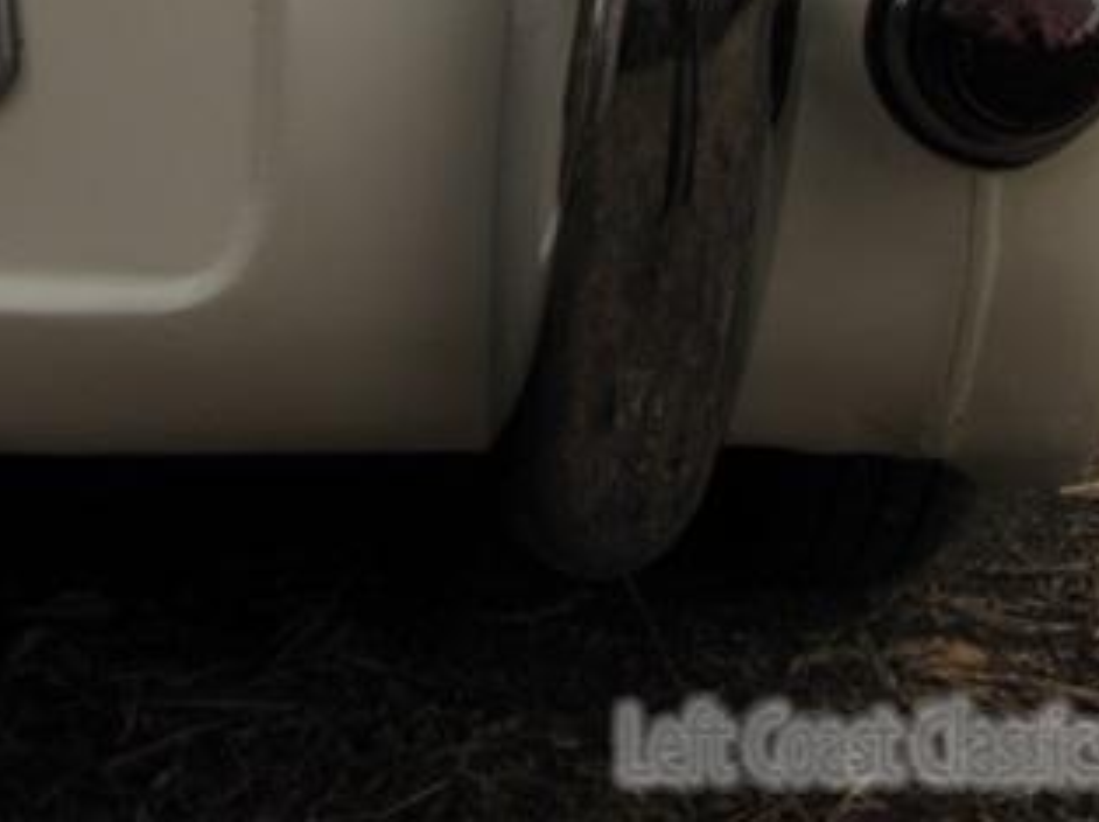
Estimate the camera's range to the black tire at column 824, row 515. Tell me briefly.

Looks like 115.7 centimetres.

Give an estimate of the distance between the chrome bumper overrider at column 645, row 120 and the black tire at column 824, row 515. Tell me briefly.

Somewhere around 29.9 centimetres.

